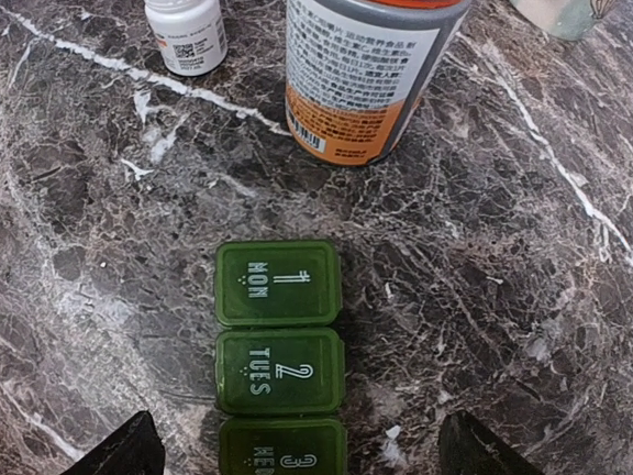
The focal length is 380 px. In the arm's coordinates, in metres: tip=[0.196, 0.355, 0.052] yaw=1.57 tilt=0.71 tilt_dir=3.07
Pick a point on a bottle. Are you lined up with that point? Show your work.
Bottle: at (182, 8)
Spot straight below the gripper: (299, 423)
Error right in the image ≈ -0.047 m
Error up in the image ≈ 0.150 m
Image right, in the arm's axes = (cos(yaw), sin(yaw)) = (cos(1.57), sin(1.57)) = (0.001, 1.000)
Image up, in the arm's axes = (-sin(yaw), cos(yaw)) = (-1.000, 0.001)
Move = error right × image right + error up × image up = -0.047 × (0.001, 1.000) + 0.150 × (-1.000, 0.001) = (-0.150, -0.047) m
Target = tip + move = (0.196, 0.355) + (-0.150, -0.047) = (0.046, 0.308) m
Distance to move = √((-0.150)² + (-0.047)²) = 0.157 m
Lined up (within 0.02 m)? 0.157 ≥ 0.02, so no
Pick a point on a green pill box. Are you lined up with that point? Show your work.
Green pill box: at (282, 283)
Spot straight below the gripper: (299, 423)
Error right in the image ≈ -0.005 m
Error up in the image ≈ 0.045 m
Image right, in the arm's axes = (cos(yaw), sin(yaw)) = (cos(1.57), sin(1.57)) = (0.001, 1.000)
Image up, in the arm's axes = (-sin(yaw), cos(yaw)) = (-1.000, 0.001)
Move = error right × image right + error up × image up = -0.005 × (0.001, 1.000) + 0.045 × (-1.000, 0.001) = (-0.045, -0.005) m
Target = tip + move = (0.196, 0.355) + (-0.045, -0.005) = (0.151, 0.350) m
Distance to move = √((-0.045)² + (-0.005)²) = 0.045 m
Lined up (within 0.02 m)? 0.045 ≥ 0.02, so no
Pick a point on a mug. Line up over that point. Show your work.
Mug: at (564, 8)
Spot straight below the gripper: (299, 423)
Error right in the image ≈ 0.169 m
Error up in the image ≈ 0.211 m
Image right, in the arm's axes = (cos(yaw), sin(yaw)) = (cos(1.57), sin(1.57)) = (0.001, 1.000)
Image up, in the arm's axes = (-sin(yaw), cos(yaw)) = (-1.000, 0.001)
Move = error right × image right + error up × image up = 0.169 × (0.001, 1.000) + 0.211 × (-1.000, 0.001) = (-0.211, 0.169) m
Target = tip + move = (0.196, 0.355) + (-0.211, 0.169) = (-0.015, 0.524) m
Distance to move = √((-0.211)² + 0.169²) = 0.270 m
Lined up before moving (within 0.02 m)? 0.270 ≥ 0.02, so no
